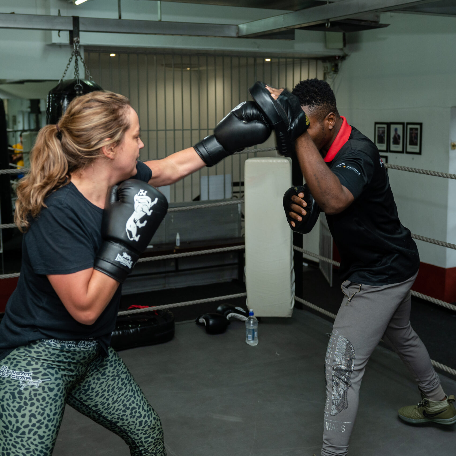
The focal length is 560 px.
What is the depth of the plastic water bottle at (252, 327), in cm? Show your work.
Endpoints: (251, 309), (252, 345)
Actual size ≈ 19.8 cm
Size in the image = sqrt((252 - 251)^2 + (345 - 309)^2) = 36 px
Distance = focal length * actual size / size in the image = 560 * 19.8 / 36 = 308.0 cm
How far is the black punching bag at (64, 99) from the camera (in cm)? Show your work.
Endpoints: (46, 123), (99, 85)
Actual size ≈ 39.3 cm
Size in the image = sqrt((99 - 46)^2 + (123 - 85)^2) = 65 px
Distance = focal length * actual size / size in the image = 560 * 39.3 / 65 = 338.6 cm
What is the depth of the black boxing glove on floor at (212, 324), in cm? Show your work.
Endpoints: (196, 323), (229, 323)
Actual size ≈ 18.9 cm
Size in the image = 229 - 196 = 33 px
Distance = focal length * actual size / size in the image = 560 * 18.9 / 33 = 320.7 cm
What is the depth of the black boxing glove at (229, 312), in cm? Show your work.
Endpoints: (216, 309), (246, 316)
Actual size ≈ 18.8 cm
Size in the image = sqrt((246 - 216)^2 + (316 - 309)^2) = 31 px
Distance = focal length * actual size / size in the image = 560 * 18.8 / 31 = 339.6 cm
